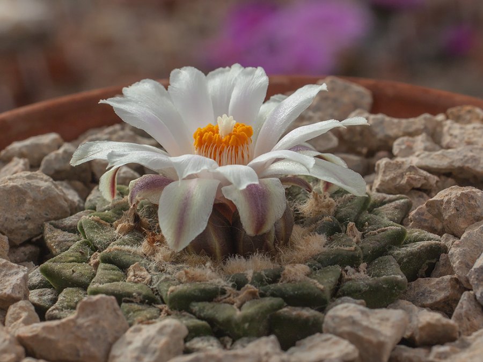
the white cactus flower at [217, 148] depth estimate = 14 cm.
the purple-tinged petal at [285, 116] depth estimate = 15 cm.
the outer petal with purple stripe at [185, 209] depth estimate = 13 cm.
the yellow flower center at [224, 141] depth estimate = 14 cm.
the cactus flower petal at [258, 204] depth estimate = 13 cm.
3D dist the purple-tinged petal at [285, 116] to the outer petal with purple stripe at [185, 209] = 2 cm.
